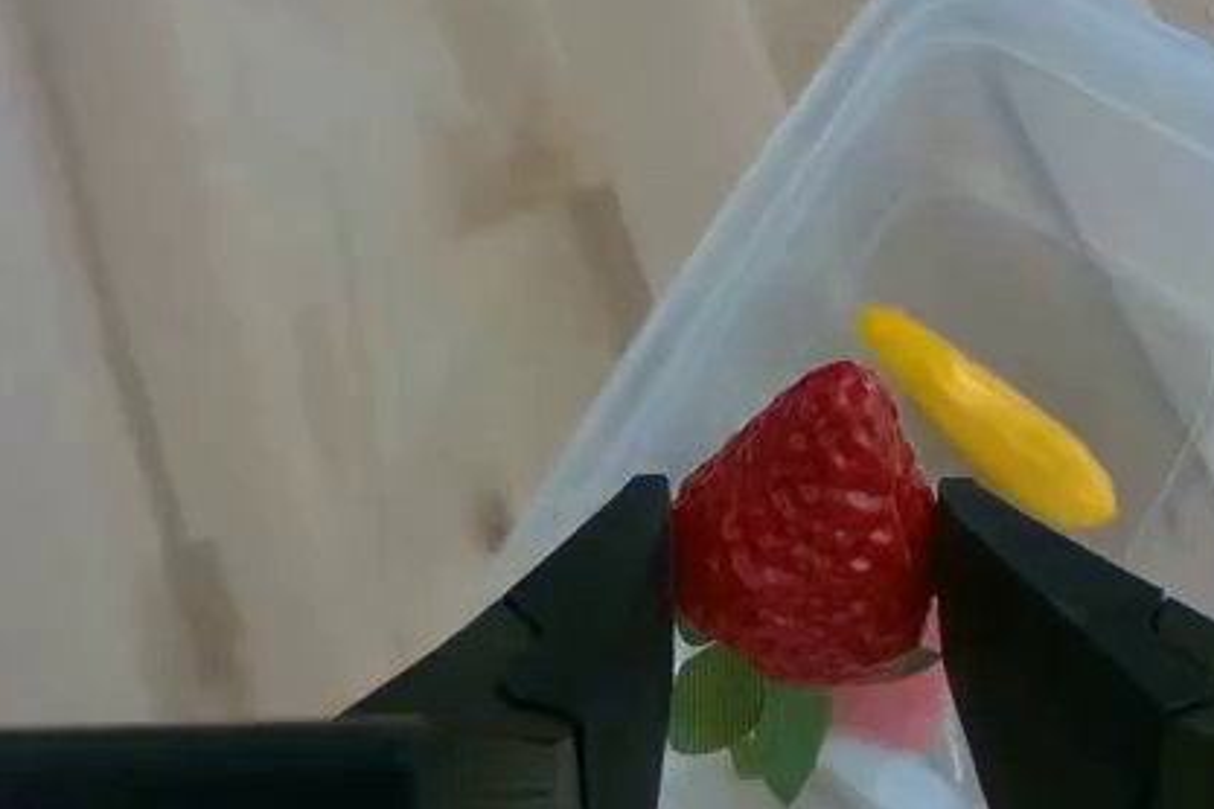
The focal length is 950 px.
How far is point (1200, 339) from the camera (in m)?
0.205
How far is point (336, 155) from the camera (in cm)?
22.1
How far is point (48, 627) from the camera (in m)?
0.206
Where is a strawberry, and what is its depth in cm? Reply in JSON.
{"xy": [807, 501], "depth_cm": 9.5}
